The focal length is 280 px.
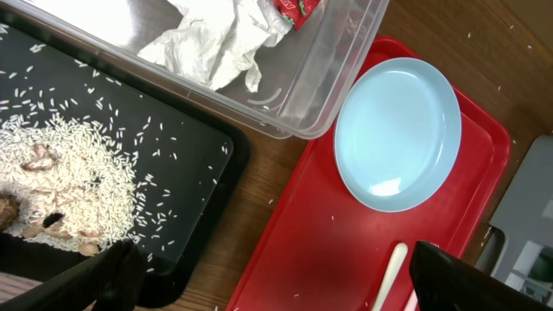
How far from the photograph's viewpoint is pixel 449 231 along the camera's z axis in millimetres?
409

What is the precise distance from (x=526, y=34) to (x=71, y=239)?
0.625 m

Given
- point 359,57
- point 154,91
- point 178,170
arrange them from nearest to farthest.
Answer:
point 359,57 < point 154,91 < point 178,170

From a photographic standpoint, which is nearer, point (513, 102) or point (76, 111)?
point (76, 111)

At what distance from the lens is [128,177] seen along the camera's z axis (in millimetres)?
268

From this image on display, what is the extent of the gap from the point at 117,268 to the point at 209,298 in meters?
0.267

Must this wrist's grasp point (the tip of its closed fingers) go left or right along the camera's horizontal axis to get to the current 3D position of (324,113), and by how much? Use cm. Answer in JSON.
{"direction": "right", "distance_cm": 3.6}

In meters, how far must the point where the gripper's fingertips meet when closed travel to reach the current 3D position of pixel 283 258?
0.252

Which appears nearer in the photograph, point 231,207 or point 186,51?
point 186,51

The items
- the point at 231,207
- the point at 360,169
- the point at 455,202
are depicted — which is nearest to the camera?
the point at 231,207

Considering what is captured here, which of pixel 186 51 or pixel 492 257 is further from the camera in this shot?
pixel 492 257

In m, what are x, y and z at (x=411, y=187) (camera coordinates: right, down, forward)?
(0.178, 0.040, 0.369)

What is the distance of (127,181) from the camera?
268 millimetres

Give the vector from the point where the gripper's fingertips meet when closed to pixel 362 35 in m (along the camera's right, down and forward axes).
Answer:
(0.066, -0.126, 0.118)

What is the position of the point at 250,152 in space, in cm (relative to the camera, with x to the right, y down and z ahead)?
(-2.9, -0.4, 30.4)

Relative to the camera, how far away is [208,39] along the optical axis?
24.4 centimetres

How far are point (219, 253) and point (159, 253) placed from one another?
63 mm

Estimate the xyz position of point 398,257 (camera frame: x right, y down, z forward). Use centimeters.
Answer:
(16.5, 13.6, 37.8)

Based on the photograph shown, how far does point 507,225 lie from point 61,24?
1.950ft

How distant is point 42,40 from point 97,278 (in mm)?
255

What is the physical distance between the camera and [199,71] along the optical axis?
24.5 centimetres

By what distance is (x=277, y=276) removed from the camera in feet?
1.091

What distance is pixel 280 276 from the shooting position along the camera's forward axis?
33.4 centimetres

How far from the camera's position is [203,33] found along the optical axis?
24.2 cm

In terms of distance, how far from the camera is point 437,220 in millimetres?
399

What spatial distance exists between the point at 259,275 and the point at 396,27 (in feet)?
1.105

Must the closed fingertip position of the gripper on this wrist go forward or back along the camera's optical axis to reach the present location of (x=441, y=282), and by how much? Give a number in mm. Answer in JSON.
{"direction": "back", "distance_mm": 18}
